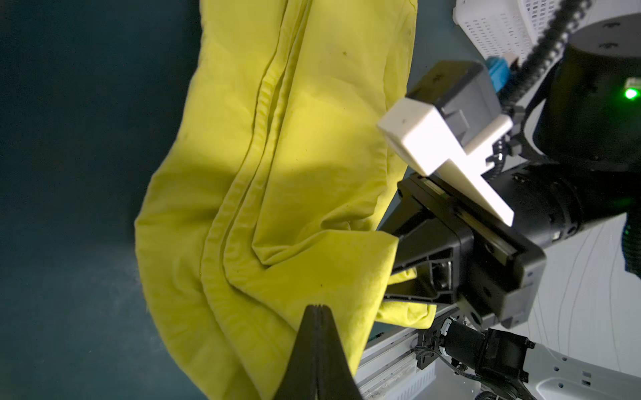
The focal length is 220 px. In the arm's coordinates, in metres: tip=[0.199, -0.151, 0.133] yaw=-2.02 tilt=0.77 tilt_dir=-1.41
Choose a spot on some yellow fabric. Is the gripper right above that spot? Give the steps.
Yellow fabric: at (272, 186)
Going straight down, the gripper lands at: (237, 258)
Error right in the image ≈ 0.029 m
Error up in the image ≈ 0.052 m
Image right, in the arm's axes = (cos(yaw), sin(yaw)) = (cos(-2.02), sin(-2.02)) = (-0.434, -0.901)
Image up, in the arm's axes = (-sin(yaw), cos(yaw)) = (0.901, -0.434)
Move = error right * image right + error up * image up = 0.029 * (-0.434, -0.901) + 0.052 * (0.901, -0.434) = (0.034, -0.049) m
Target = tip + move = (0.199, -0.151) + (0.034, -0.049) = (0.233, -0.200) m
Length of the move = sqrt(0.034^2 + (-0.049)^2) = 0.060 m
Lined up (within 0.02 m)? 0.060 >= 0.02, so no
